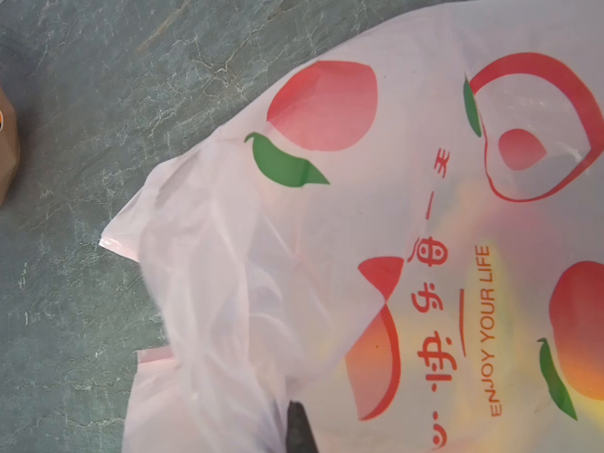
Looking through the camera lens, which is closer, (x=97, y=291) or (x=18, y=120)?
(x=97, y=291)

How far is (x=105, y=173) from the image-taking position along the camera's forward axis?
363mm

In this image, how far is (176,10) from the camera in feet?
1.098

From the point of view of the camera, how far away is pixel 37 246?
16.25 inches

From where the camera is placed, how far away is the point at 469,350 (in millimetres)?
182

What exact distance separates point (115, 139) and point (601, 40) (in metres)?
0.402

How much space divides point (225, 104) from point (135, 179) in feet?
0.420

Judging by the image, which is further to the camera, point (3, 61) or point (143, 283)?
point (3, 61)

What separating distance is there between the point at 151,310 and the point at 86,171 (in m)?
0.185

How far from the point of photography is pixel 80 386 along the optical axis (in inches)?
13.99

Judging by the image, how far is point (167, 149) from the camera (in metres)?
0.324

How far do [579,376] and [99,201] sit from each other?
425 mm

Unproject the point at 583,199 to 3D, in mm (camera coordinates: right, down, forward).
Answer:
(145, -12, 185)

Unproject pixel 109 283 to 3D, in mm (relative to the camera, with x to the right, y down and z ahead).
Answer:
(-211, 58, 346)

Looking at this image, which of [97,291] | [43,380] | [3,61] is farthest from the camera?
[3,61]

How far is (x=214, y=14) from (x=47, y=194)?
1.004 ft

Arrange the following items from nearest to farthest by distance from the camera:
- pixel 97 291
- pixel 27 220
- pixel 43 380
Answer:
1. pixel 97 291
2. pixel 43 380
3. pixel 27 220

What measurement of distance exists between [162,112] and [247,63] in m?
0.106

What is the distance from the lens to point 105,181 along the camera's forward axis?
0.362m

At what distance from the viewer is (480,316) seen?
0.612 ft

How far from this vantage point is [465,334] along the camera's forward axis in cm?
18.4

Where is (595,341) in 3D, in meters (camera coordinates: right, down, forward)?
(0.143, 0.053, 0.173)

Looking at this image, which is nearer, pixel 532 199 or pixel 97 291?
pixel 532 199
